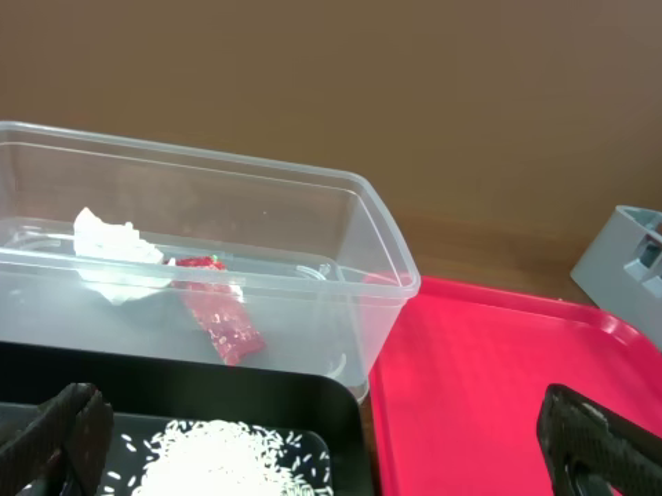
Q1. Which of the spot at (54, 474) and the spot at (600, 32) is at the front, depth-wise?
A1. I'd say the spot at (54, 474).

Q2. Tell me the distance between the spot at (127, 372) and the spot at (602, 193). A rough figure will do.
A2. Roughly 0.67 meters.

Q3. Estimate the camera's range to the spot at (315, 298). A rough figure will do.
A3. 0.26 meters, roughly.

Q4. What's the range from the camera to the spot at (604, 157)? A rough figure will do.
A4. 0.63 meters, roughly.

Q5. How far into the scene is the spot at (549, 143), counting from the camera? A rough figure will do.
A5. It's about 0.61 meters away.

Q6. Between the spot at (127, 372) and the spot at (602, 193), which is nearer the lens?
A6. Should be the spot at (127, 372).

